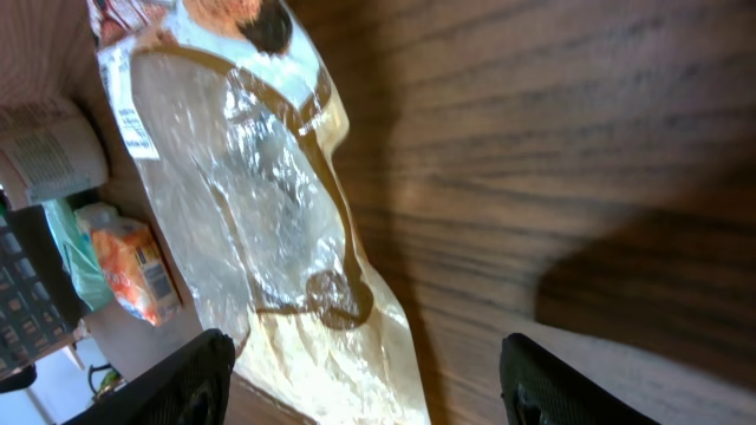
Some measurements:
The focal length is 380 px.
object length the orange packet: 0.084 m
